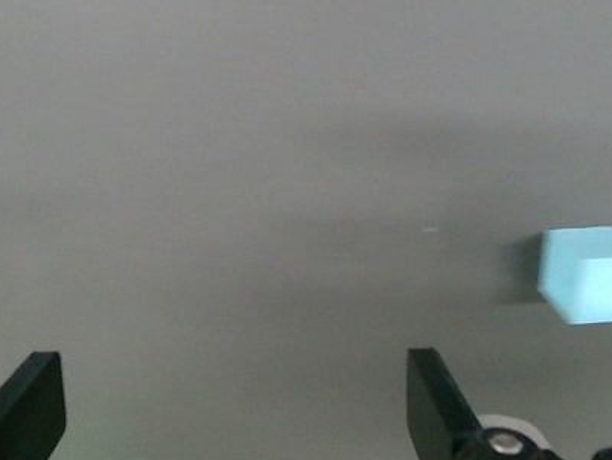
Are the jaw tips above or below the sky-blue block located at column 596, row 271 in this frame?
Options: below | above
below
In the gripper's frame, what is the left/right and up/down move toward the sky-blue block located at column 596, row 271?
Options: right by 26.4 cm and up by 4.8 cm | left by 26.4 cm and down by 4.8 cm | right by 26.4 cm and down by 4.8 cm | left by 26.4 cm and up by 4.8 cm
right by 26.4 cm and down by 4.8 cm
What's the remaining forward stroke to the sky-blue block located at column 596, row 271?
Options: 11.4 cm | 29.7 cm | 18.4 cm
29.7 cm
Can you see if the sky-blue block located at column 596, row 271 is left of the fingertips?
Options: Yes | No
No
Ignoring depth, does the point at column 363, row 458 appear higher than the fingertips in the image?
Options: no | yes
no
